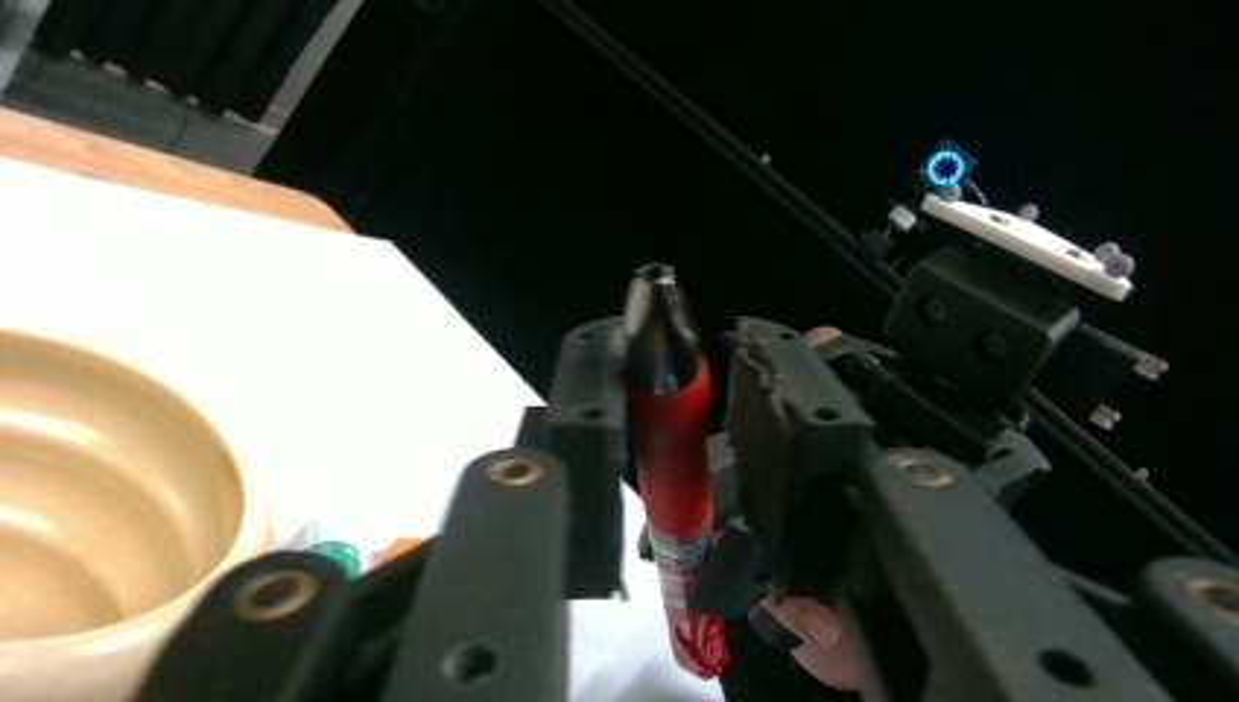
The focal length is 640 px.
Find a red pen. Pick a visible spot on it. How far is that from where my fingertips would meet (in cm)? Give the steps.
Where the fingertips would meet: pixel (673, 393), depth ≈ 11.4 cm
Red pen: pixel (667, 372), depth ≈ 9.0 cm
Ahead = object depth − fingertip depth = 9.0 − 11.4 = -2.4 cm
Right of the fingertips ≈ -0.3 cm
Down from the fingertips ≈ -0.4 cm
Total distance = √(ahead² + right² + down²) = √((-2.4)² + (-0.3)² + (-0.4)²) = 2.5 cm
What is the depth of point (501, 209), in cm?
131.6
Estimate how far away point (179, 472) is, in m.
0.162
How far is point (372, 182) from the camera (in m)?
1.407
